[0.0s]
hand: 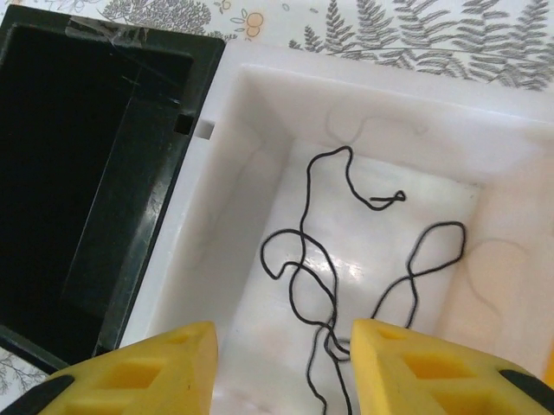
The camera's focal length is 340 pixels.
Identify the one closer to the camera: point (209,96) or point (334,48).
Checking point (209,96) against point (334,48), the one with less depth is point (209,96).
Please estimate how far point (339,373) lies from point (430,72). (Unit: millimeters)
Taking depth into account, point (339,373) and point (430,72) are 162 mm apart.
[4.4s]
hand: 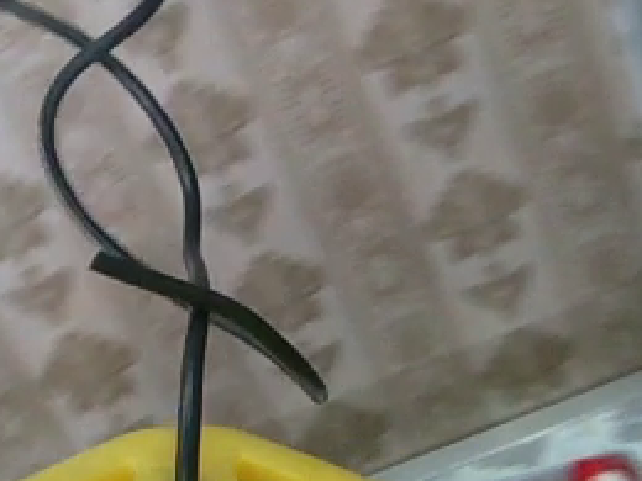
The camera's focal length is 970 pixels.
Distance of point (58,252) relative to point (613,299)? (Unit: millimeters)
The straight-line distance between point (613,299) and point (58,252) is 389 mm.
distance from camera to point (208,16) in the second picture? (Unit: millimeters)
Along the camera's viewing axis, point (208,16) in the second picture is 559 mm out.
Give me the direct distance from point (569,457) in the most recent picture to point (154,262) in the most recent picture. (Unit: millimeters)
The distance of point (569,457) in the most recent picture from point (154,262) in the most recent picture is about 306 mm.
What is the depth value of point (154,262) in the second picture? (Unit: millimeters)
Point (154,262) in the second picture has a depth from the camera of 635 mm.
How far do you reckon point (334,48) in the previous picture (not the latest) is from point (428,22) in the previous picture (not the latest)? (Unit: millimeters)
Measured point to point, point (334,48) in the previous picture (not the latest) and point (428,22) in the previous picture (not the latest) are 51 mm apart.
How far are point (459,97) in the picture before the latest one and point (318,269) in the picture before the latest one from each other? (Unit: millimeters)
Going straight from point (459,97) in the picture before the latest one to point (318,269) in the picture before the latest one covers 107 mm.
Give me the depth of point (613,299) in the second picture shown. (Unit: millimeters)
The distance between the lens and point (613,299) in the second picture shown is 725 mm.
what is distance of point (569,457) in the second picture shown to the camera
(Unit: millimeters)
Seen from the camera, point (569,457) in the second picture shown lies at a depth of 698 mm.
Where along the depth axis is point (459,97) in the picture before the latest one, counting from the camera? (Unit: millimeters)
The camera is separated from point (459,97) in the picture before the latest one by 98 mm.
